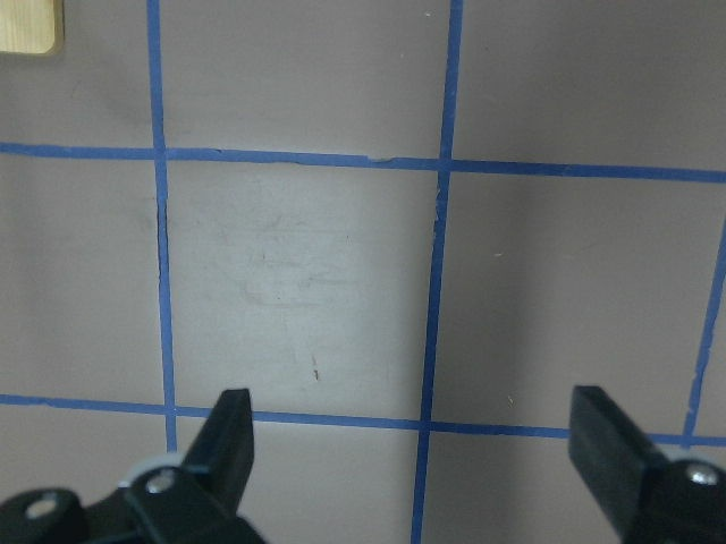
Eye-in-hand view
Query: Tell me the distance between the camera and the table at (x=415, y=431). No need to be exact.
Result: 49 centimetres
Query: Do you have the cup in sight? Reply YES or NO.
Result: NO
Query: Depth reading at point (x=185, y=309)? No need to be exact.
Result: 48 centimetres
Query: Quick one: depth of point (x=91, y=44)? No need to be exact.
Result: 43 centimetres
